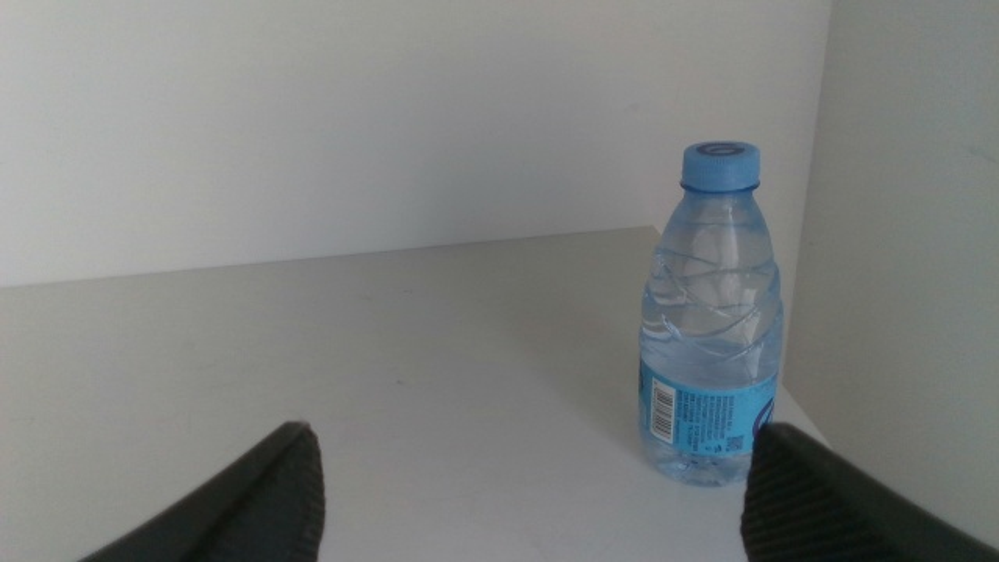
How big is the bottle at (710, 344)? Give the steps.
True size ≈ 16.4 cm
Edges: (702, 484), (722, 143)
Size in pixels = √((722 − 702)² + (484 − 143)²) = 342 px
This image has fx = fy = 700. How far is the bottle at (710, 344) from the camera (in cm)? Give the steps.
Depth = focal length × true size / size in pixels = 700 × 16.4 / 342 = 33.6 cm
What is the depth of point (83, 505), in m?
0.358
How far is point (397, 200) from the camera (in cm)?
62.8
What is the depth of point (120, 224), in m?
0.611
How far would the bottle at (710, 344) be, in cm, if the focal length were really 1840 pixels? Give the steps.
Depth = focal length × true size / size in pixels = 1840 × 16.4 / 342 = 88.2 cm
